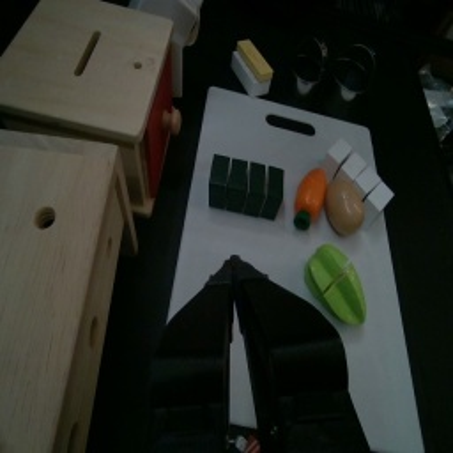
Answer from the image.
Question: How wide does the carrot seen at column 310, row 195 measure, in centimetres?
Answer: 3.3 cm

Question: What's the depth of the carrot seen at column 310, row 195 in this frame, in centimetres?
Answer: 32.6 cm

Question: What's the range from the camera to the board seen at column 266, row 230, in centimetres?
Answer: 33.7 cm

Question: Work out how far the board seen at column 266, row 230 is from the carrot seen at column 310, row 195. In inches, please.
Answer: 2.4 in

